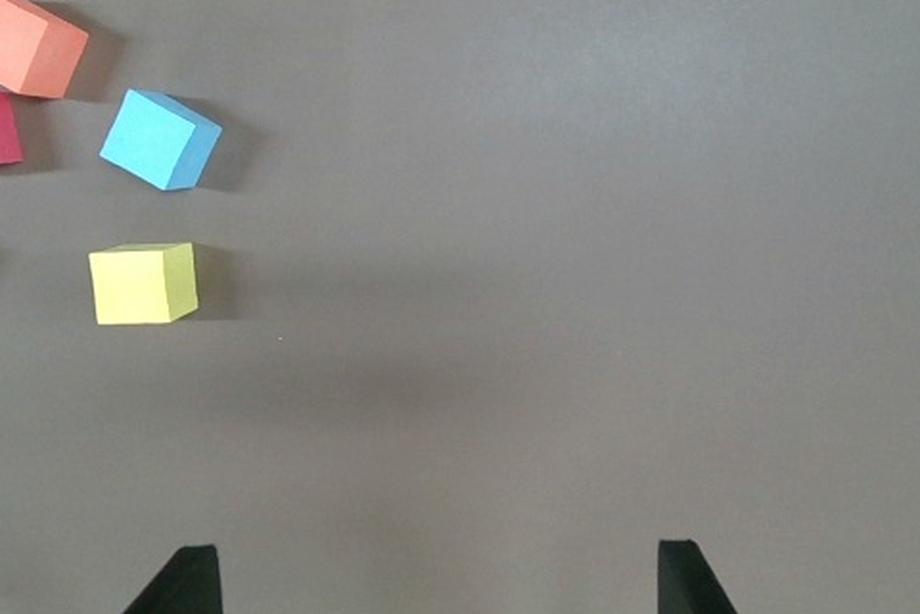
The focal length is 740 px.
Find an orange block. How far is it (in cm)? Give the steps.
Location: (22, 47)
Endpoints: (2, 84), (35, 4)
Apparent size = √((35 − 2)² + (84 − 4)²) = 87 px
Actual size ≈ 6.8 cm
Depth = focal length × actual size ÷ apparent size = 740 × 6.8 ÷ 87 = 57.8 cm
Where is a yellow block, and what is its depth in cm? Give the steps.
Location: (142, 281)
Endpoints: (140, 244), (146, 322)
Apparent size = √((146 − 140)² + (322 − 244)²) = 78 px
Actual size ≈ 6.4 cm
Depth = focal length × actual size ÷ apparent size = 740 × 6.4 ÷ 78 = 60.7 cm
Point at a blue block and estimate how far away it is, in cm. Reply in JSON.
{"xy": [160, 139], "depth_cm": 58.1}
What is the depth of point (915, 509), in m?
0.689
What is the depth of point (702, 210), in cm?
64.5
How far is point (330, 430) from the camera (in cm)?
68.9
